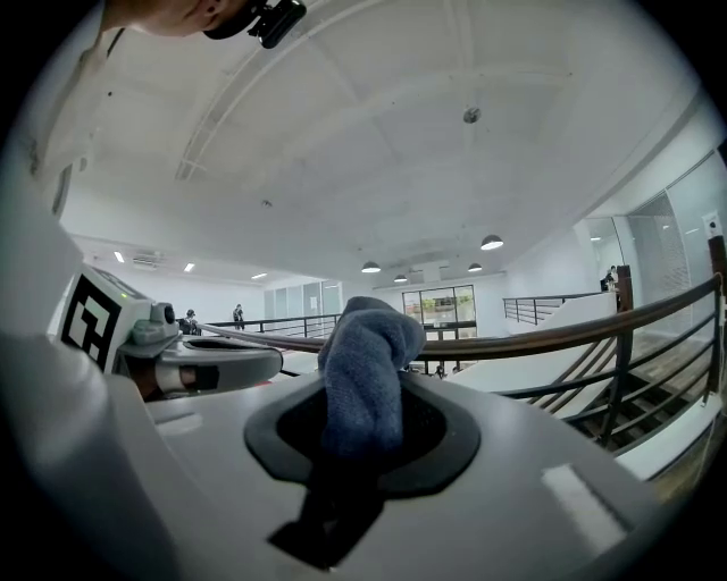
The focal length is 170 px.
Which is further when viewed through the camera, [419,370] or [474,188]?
[419,370]

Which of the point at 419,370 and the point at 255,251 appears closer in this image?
the point at 255,251

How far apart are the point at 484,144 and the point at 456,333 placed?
23.559 ft

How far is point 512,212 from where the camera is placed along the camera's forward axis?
364.4 cm

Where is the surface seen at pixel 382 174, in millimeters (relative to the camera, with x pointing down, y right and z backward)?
(-2058, 256, -2858)

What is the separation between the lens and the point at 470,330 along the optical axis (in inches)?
272.70

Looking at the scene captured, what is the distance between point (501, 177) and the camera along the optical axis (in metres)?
2.675

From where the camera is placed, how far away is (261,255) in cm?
330.9

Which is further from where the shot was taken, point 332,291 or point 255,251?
point 332,291

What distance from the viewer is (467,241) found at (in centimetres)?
534.4

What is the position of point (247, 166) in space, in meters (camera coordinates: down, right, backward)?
(-1.930, -1.975, -2.104)

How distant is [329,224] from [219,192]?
8.085 ft

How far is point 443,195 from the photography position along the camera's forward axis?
342.5 centimetres

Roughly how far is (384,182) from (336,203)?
1.109 m

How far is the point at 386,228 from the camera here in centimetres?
456.8

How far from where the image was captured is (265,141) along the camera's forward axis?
180.8 centimetres

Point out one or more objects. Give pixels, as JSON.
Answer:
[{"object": "cloth", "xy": [364, 373]}, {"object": "handrail", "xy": [568, 337]}]

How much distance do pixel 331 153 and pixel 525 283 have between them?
6214mm
